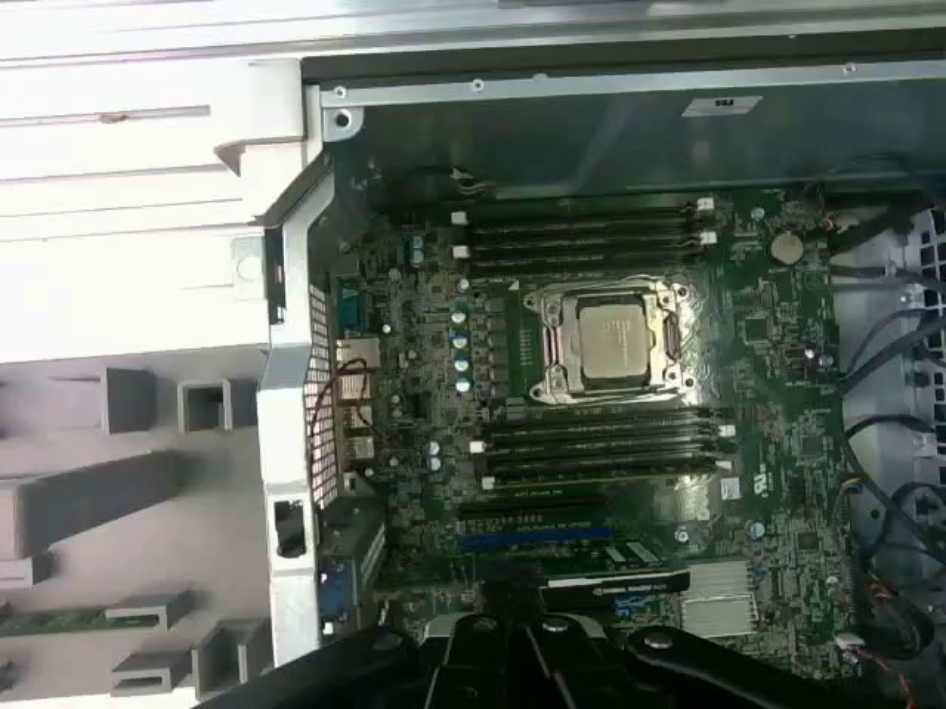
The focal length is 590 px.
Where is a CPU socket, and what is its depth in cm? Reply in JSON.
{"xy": [612, 333], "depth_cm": 35.3}
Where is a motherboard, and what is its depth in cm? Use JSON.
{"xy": [589, 409], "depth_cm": 35.7}
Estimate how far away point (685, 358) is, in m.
0.359
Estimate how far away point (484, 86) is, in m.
0.214
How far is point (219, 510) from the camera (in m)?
0.361
